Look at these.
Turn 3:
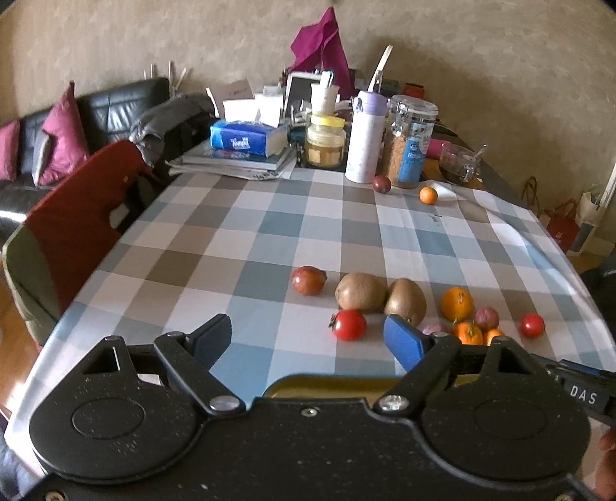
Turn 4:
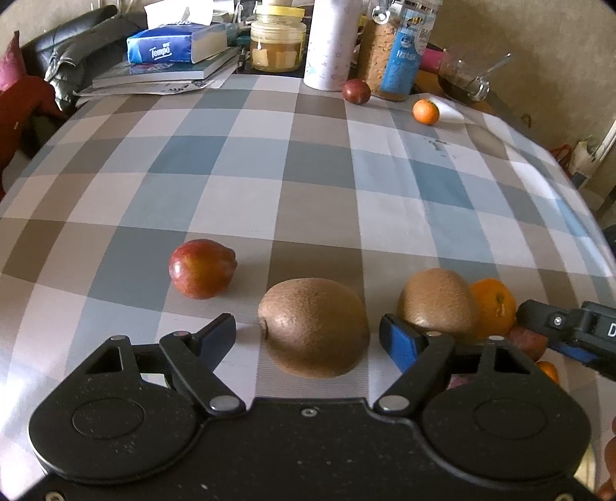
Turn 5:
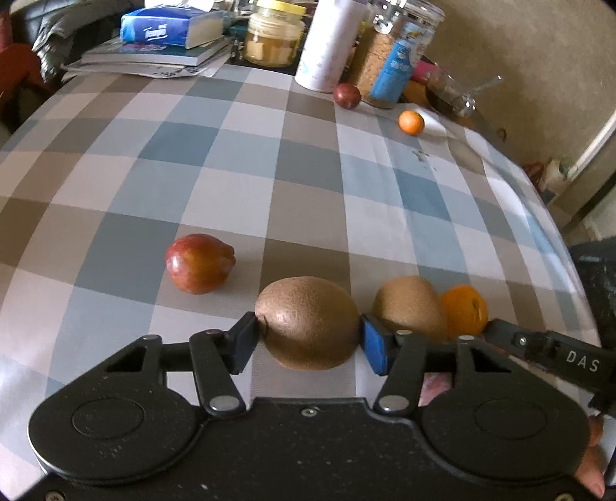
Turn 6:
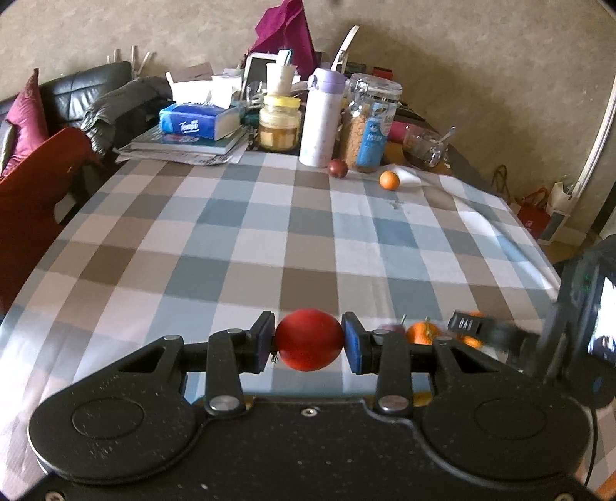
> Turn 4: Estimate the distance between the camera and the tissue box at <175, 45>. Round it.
32cm.
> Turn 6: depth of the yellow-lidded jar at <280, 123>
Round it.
53cm.
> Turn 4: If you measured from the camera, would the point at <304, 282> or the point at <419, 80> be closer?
The point at <304, 282>.
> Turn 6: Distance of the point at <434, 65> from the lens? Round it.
127cm.
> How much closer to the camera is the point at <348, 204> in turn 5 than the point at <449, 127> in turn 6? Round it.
126cm.
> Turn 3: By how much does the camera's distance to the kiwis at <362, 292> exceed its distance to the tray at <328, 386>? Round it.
6cm.
